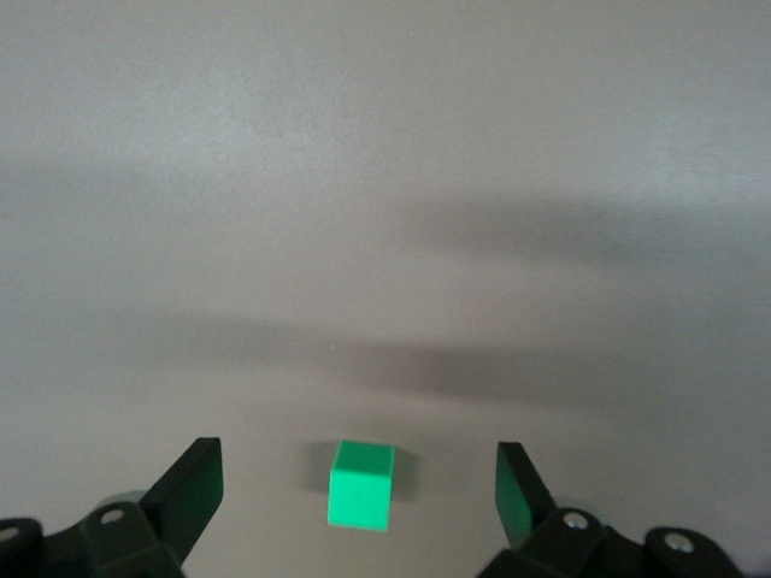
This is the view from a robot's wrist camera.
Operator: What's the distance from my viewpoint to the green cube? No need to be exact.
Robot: About 10 inches
